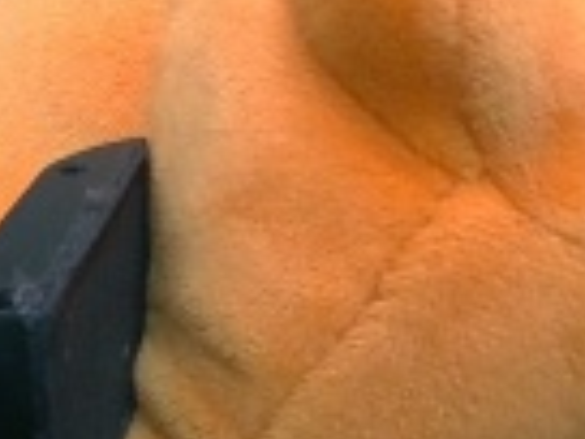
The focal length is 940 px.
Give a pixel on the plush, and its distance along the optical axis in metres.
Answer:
(376, 251), 0.082 metres

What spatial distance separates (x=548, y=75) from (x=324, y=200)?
2.2 cm

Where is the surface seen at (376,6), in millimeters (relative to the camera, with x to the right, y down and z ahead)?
(7, -18, 77)

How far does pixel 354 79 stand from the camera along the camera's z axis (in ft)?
0.265

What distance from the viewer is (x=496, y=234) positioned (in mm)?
80

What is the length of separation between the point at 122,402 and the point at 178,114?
2.7 centimetres

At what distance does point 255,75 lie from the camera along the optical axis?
8.5 centimetres

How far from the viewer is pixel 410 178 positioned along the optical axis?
8.1 cm

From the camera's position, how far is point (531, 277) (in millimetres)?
80

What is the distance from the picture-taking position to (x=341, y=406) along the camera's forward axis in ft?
0.271

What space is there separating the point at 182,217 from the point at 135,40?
2.0 cm

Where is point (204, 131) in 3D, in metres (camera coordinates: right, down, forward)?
(-0.008, -0.008, 0.087)

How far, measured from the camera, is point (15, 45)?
10.0 centimetres

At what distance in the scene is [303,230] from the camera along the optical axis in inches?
3.27
